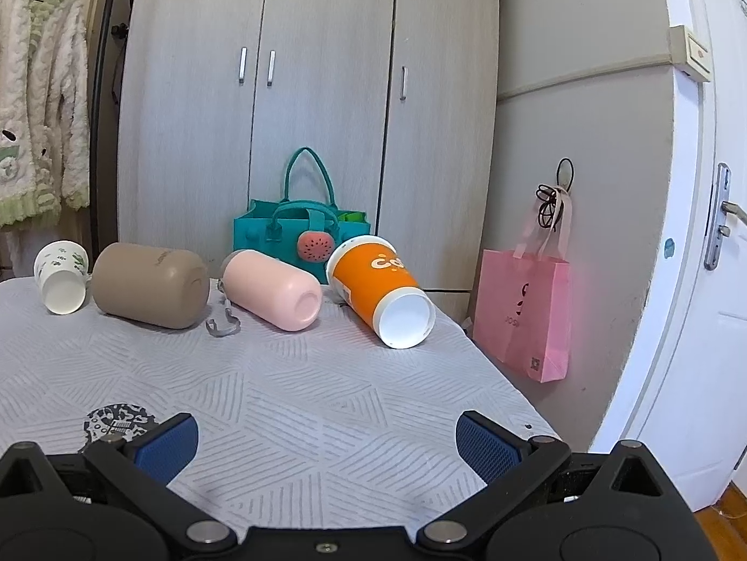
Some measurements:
If paper is unrolled rightward across the image from beyond both, which of the white patterned cup at pixel (61, 269) or the pink cup at pixel (285, 295) vanishes under it first? Answer: the white patterned cup
If the image were mirrored left to right before planning, on which side, right or left, would the white patterned cup at pixel (61, 269) appear? Answer: right
Where would you grab the pink bag at pixel (521, 325), its right or left side, to pull it out toward the nearest side edge of the image? Answer: right
